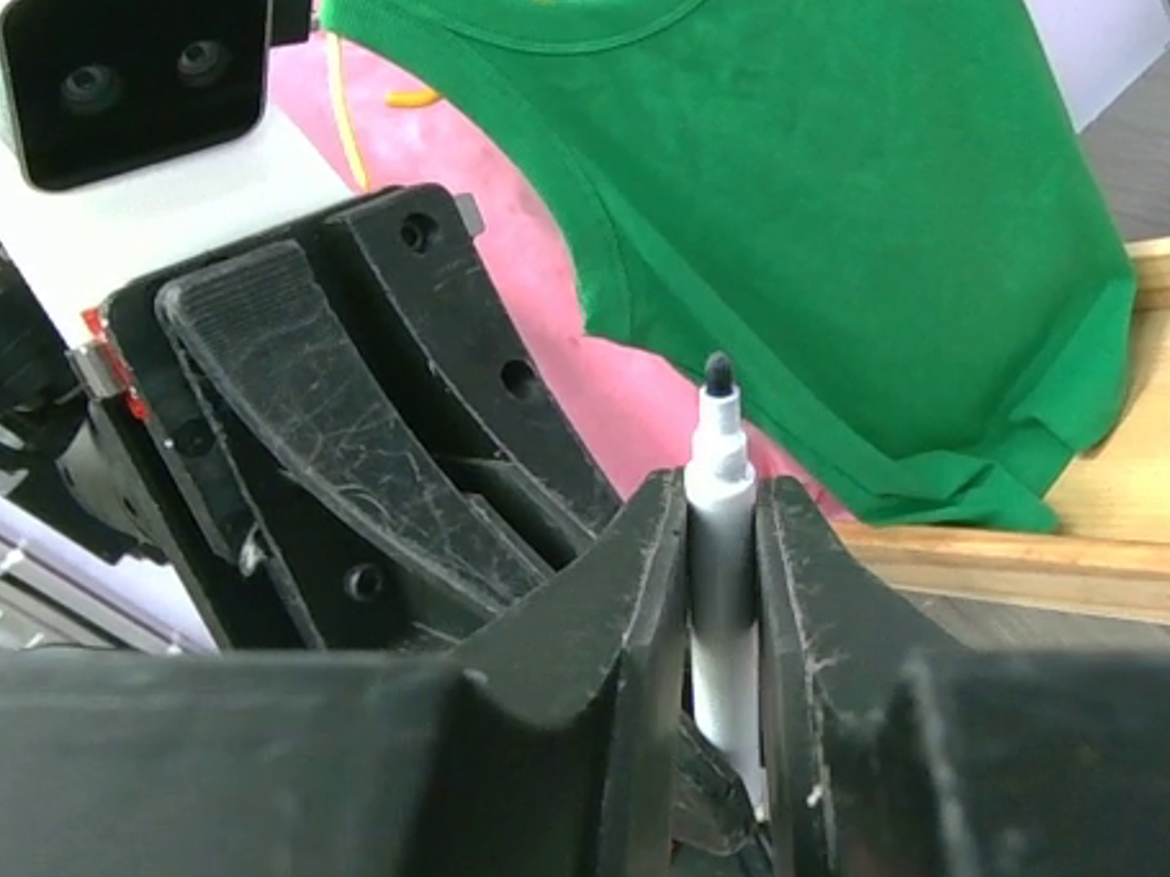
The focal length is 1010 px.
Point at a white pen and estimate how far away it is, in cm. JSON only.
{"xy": [718, 477], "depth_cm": 13.5}
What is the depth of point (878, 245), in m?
0.53
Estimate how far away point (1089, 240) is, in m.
0.59
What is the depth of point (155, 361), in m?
0.16
